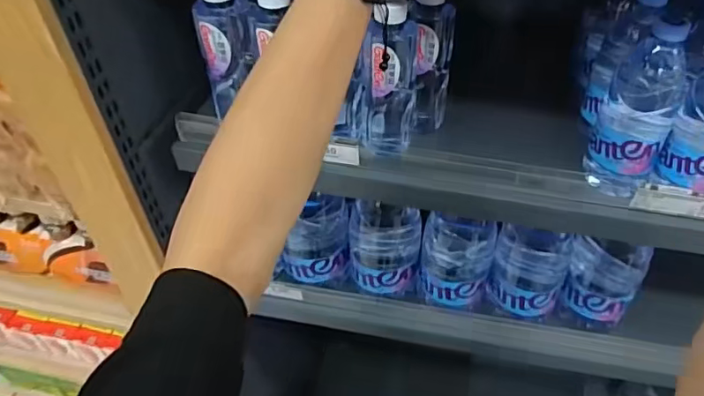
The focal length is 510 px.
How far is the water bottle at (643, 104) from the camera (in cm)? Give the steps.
Edges: (683, 17), (603, 191)
True size: about 19.2 cm
Size in the image = sqrt((683 - 603)^2 + (191 - 17)^2) = 192 px
Distance = focal length * true size / size in the image = 510 * 19.2 / 192 = 51.0 cm
